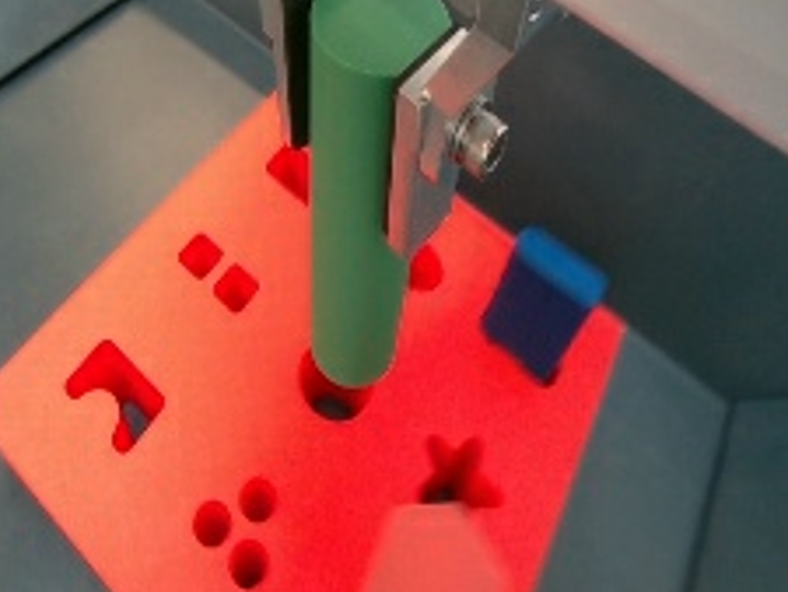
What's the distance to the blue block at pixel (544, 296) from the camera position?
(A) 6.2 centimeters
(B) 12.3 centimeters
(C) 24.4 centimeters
C
